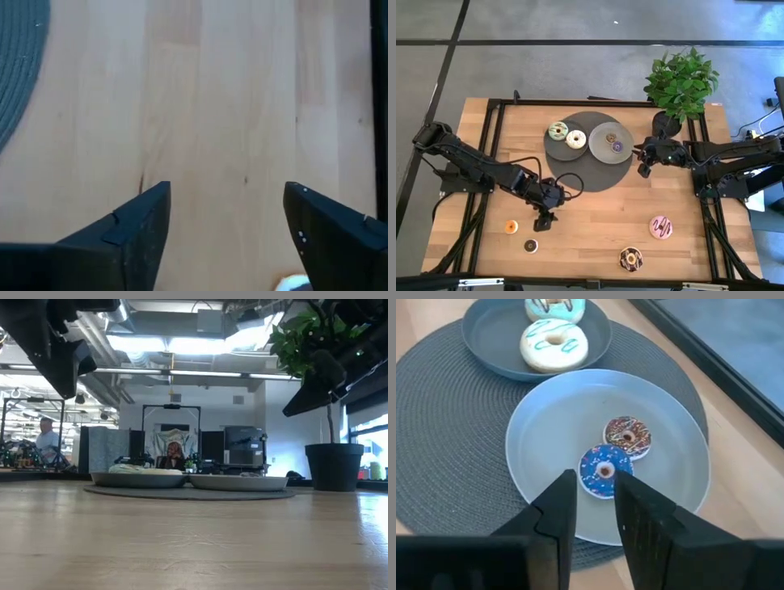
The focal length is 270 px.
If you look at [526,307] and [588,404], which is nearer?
[588,404]

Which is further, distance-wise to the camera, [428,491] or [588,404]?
[588,404]

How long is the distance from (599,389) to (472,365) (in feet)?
0.520

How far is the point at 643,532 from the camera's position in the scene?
3.10 inches

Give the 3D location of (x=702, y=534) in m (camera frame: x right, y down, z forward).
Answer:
(0.025, 0.020, 0.062)

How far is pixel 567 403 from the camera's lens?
0.300 meters

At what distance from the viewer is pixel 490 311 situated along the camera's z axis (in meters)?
0.369

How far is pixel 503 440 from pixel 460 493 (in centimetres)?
6.6

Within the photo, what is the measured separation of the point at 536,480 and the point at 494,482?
0.127 ft

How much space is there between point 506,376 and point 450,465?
0.119 meters

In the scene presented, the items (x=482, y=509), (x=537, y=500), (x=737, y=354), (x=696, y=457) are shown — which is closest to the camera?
(x=537, y=500)

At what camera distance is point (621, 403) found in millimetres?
314

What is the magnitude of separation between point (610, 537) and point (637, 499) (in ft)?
0.459

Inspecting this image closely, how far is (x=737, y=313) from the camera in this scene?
88.05 inches

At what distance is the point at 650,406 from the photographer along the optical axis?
31.4cm

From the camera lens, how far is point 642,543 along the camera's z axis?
0.080m

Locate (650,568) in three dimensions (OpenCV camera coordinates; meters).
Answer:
(0.016, 0.034, 0.075)

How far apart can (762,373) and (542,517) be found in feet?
7.043

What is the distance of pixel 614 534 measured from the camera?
0.215 meters

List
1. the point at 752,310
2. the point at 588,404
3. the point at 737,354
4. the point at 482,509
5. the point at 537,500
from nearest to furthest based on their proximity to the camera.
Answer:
1. the point at 537,500
2. the point at 482,509
3. the point at 588,404
4. the point at 737,354
5. the point at 752,310

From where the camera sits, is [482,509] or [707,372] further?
[707,372]

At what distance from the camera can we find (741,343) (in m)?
2.004

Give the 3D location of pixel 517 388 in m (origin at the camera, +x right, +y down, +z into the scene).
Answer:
(-0.085, -0.066, 0.308)
